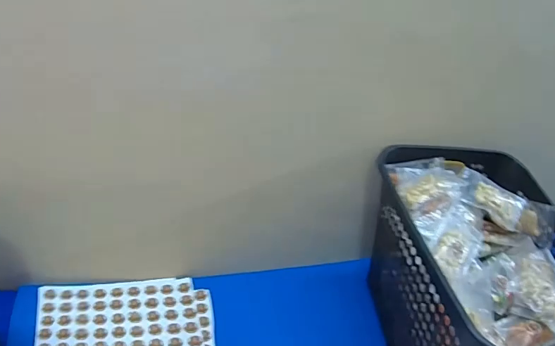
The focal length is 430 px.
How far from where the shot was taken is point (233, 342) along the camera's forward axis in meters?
0.84

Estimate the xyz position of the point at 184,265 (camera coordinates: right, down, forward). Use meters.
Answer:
(-0.212, 0.215, 0.969)

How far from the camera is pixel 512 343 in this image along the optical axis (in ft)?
2.10

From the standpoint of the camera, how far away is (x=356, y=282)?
104.7 centimetres

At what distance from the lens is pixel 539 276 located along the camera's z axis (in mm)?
748

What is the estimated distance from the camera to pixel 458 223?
82.4 cm

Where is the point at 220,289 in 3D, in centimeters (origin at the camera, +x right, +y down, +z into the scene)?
(-12.9, 27.2, 97.7)

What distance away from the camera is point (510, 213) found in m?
0.86

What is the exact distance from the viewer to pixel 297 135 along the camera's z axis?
34.72 inches

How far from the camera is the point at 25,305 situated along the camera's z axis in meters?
0.80

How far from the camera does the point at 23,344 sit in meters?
0.71

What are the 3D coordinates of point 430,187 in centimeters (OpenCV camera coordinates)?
(32.8, 2.7, 87.5)
